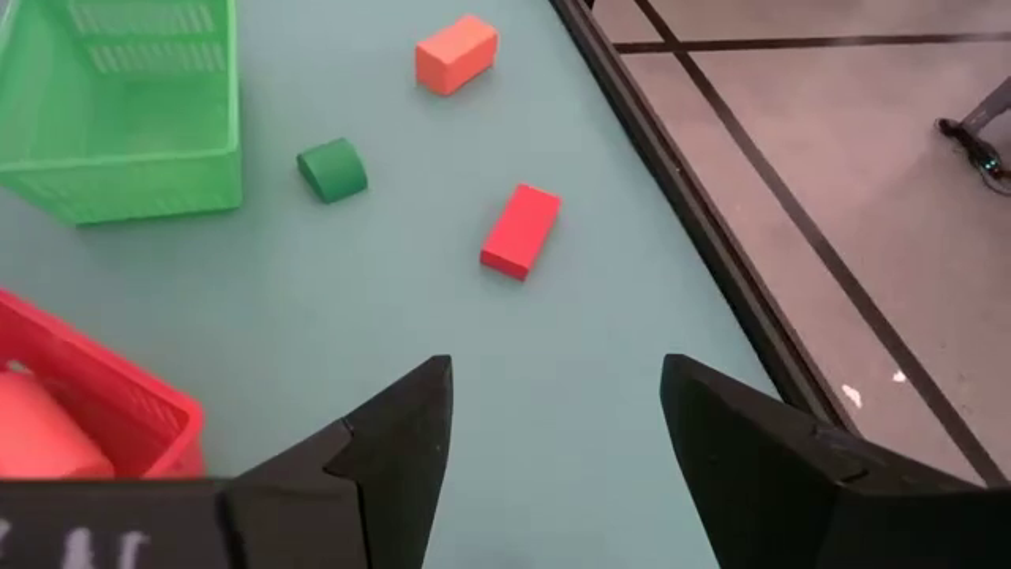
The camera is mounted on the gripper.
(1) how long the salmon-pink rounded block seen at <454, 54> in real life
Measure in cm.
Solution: 6.9
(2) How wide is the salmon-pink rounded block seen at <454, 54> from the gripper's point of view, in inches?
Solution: 1.5
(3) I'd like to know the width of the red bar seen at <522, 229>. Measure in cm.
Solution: 2.9
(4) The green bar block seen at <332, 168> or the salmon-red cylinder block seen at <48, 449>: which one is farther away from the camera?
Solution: green bar block
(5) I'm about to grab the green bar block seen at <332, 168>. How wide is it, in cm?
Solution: 3.3
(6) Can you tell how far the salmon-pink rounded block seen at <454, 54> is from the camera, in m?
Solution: 0.357
